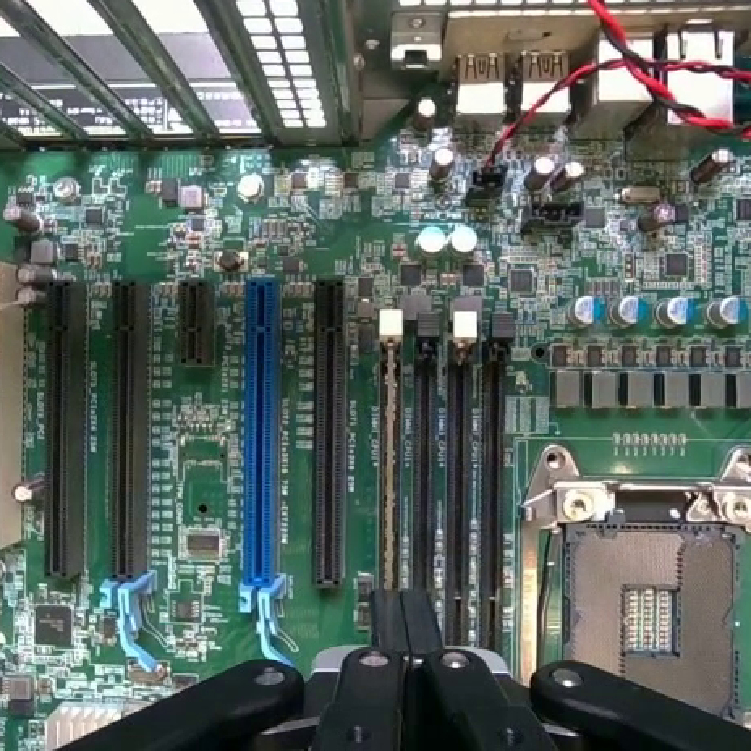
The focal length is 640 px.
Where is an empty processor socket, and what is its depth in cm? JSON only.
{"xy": [644, 589], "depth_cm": 18.9}
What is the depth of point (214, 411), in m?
0.20
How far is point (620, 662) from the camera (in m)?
0.19
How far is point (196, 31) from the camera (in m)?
0.20
